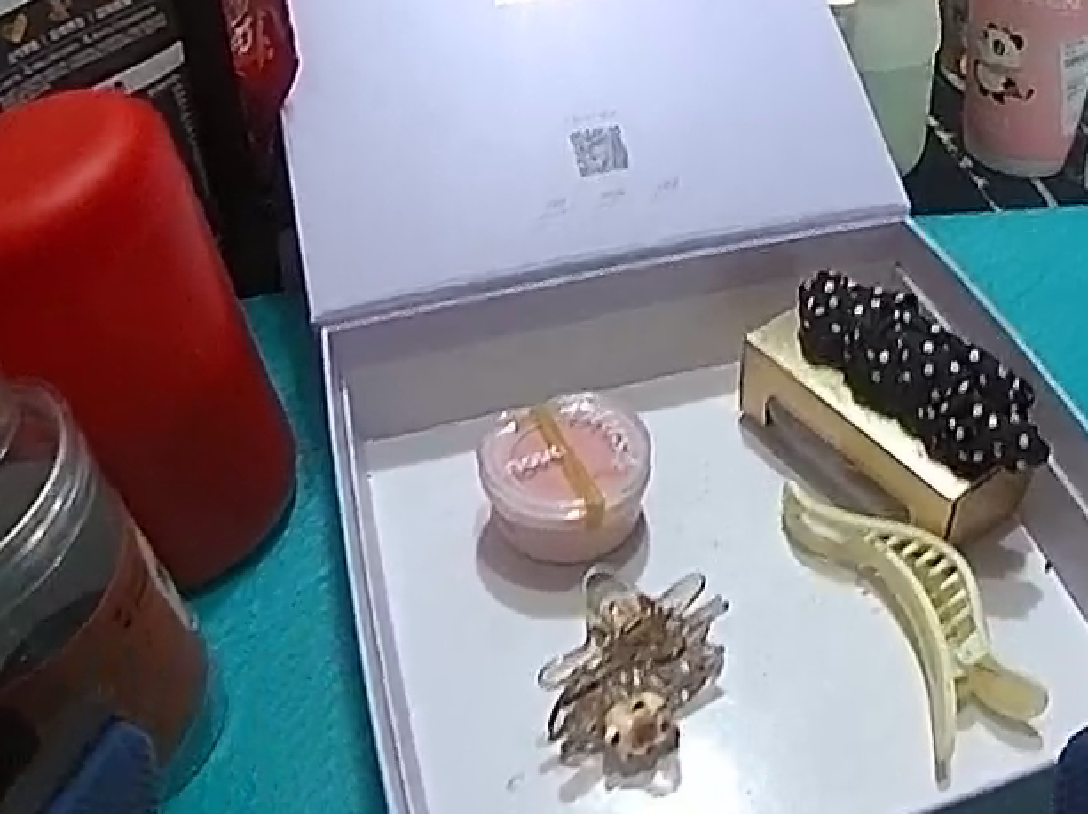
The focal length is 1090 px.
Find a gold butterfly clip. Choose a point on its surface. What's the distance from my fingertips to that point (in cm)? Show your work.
Where the fingertips would meet: pixel (593, 688), depth ≈ 13.1 cm
Gold butterfly clip: pixel (632, 680), depth ≈ 30.1 cm
Forward = object depth - fingertip depth = 30.1 - 13.1 = 17.0 cm
Right of the fingertips ≈ 1.1 cm
Down from the fingertips ≈ 4.3 cm
Straight-line distance = √(forward² + right² + down²) = √(17.0² + 1.1² + 4.3²) = 17.6 cm
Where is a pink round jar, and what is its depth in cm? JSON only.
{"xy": [567, 476], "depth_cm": 33.6}
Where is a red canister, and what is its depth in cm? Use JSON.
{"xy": [103, 321], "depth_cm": 28.3}
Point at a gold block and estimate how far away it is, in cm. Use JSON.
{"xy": [856, 440], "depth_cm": 34.4}
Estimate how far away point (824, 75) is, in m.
0.409
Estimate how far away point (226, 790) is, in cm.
29.6
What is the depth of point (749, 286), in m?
0.398
